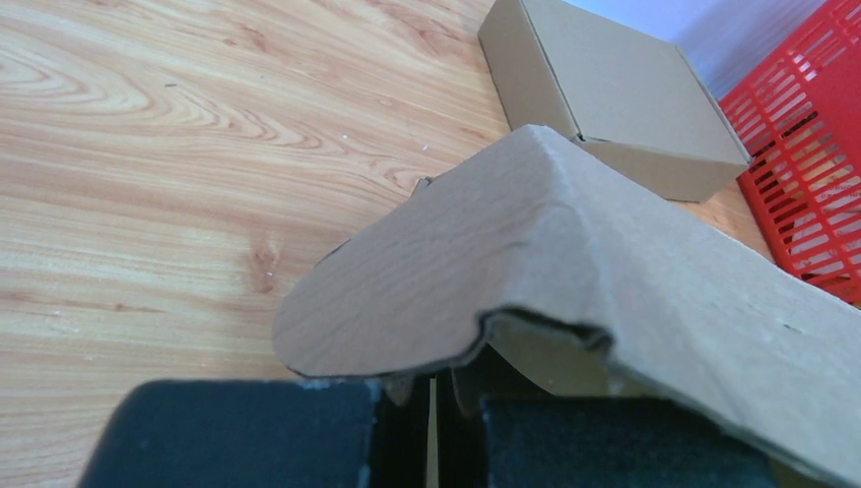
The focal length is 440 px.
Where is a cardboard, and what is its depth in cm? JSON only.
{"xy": [593, 80], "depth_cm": 38.6}
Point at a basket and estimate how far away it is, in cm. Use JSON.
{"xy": [793, 106], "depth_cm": 52.2}
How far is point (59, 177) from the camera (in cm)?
21.8
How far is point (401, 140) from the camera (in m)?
0.337
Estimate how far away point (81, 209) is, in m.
0.216
